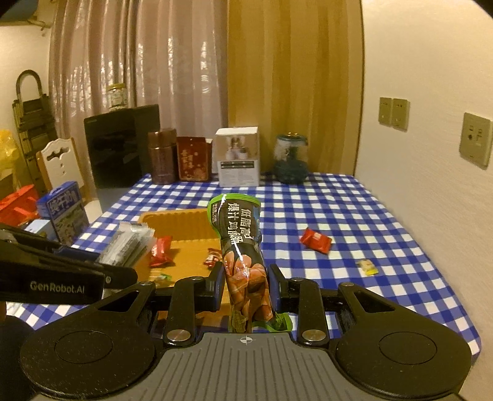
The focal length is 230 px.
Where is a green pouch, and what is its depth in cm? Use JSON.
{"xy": [243, 256], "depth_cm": 13.7}
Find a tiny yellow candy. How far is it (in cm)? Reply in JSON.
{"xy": [367, 267], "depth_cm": 39.2}
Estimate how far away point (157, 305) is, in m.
0.083
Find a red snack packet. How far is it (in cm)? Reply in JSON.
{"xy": [316, 240], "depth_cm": 46.1}
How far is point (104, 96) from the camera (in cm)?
148.4
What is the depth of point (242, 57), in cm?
68.4
